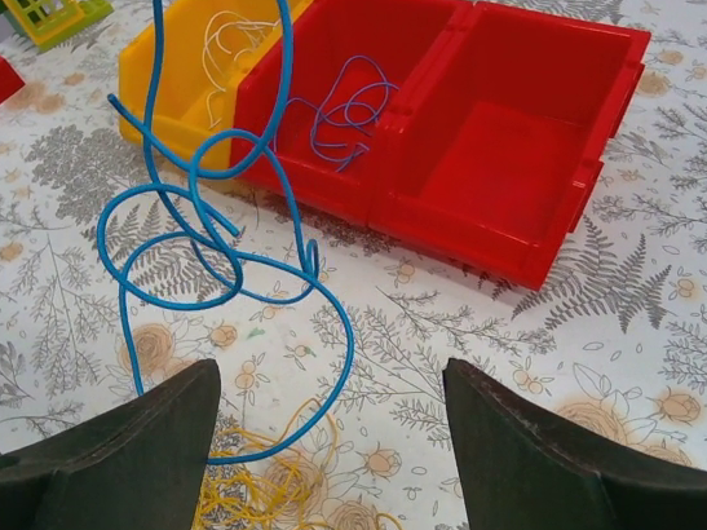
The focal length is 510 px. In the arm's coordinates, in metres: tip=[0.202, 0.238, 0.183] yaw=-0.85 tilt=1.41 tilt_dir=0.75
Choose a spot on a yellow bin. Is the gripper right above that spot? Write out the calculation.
Yellow bin: pixel (238, 22)
Going straight down, the gripper lands at: (381, 486)
Gap right in the picture: about -0.111 m
Gap up in the picture: about 0.407 m
Picture right, in the arm's axes = (cos(yaw), sin(yaw)) = (cos(-0.85), sin(-0.85)) = (0.660, -0.751)
Picture up, in the arm's axes = (-sin(yaw), cos(yaw)) = (0.751, 0.660)
Move = gap right * picture right + gap up * picture up = -0.111 * (0.660, -0.751) + 0.407 * (0.751, 0.660) = (0.232, 0.352) m
New position = tip + move = (0.202, 0.238) + (0.232, 0.352) = (0.434, 0.590) m
Distance to move = sqrt(0.232^2 + 0.352^2) = 0.422 m
Lined up (within 0.02 m)? 0.422 >= 0.02, so no
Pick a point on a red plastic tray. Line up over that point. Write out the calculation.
Red plastic tray: pixel (480, 168)
Going straight down, the gripper lands at: (381, 486)
Gap right in the picture: about 0.086 m
Gap up in the picture: about 0.229 m
Picture right, in the arm's axes = (cos(yaw), sin(yaw)) = (cos(-0.85), sin(-0.85)) = (0.660, -0.751)
Picture up, in the arm's axes = (-sin(yaw), cos(yaw)) = (0.751, 0.660)
Move = gap right * picture right + gap up * picture up = 0.086 * (0.660, -0.751) + 0.229 * (0.751, 0.660) = (0.229, 0.087) m
New position = tip + move = (0.202, 0.238) + (0.229, 0.087) = (0.431, 0.325) m
Distance to move = sqrt(0.229^2 + 0.087^2) = 0.245 m
Lined up before moving (within 0.02 m)? 0.245 >= 0.02, so no
